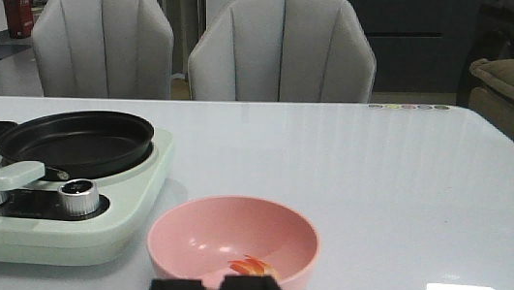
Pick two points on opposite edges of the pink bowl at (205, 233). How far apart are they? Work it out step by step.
Physical size ≈ 12.7 cm
Edges: (149, 251), (319, 245)
Apparent size = √((319 - 149)² + (251 - 245)²) = 170 px
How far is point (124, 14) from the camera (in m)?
1.707
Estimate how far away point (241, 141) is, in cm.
71.6
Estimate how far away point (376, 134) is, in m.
0.729
